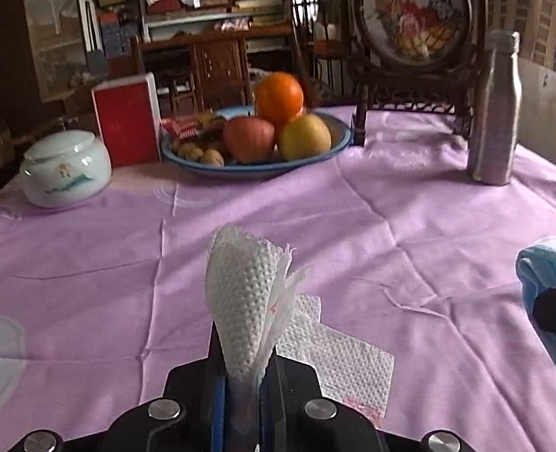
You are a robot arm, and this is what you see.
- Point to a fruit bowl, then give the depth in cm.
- (264, 169), 51.2 cm
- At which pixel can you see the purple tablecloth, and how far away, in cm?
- (405, 238), 39.6 cm
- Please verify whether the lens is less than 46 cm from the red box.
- Nope.
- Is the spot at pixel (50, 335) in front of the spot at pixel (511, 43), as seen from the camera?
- Yep.
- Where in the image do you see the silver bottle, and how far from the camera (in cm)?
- (495, 109), 46.4 cm
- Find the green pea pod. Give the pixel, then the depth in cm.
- I don't see the green pea pod anywhere in the frame.
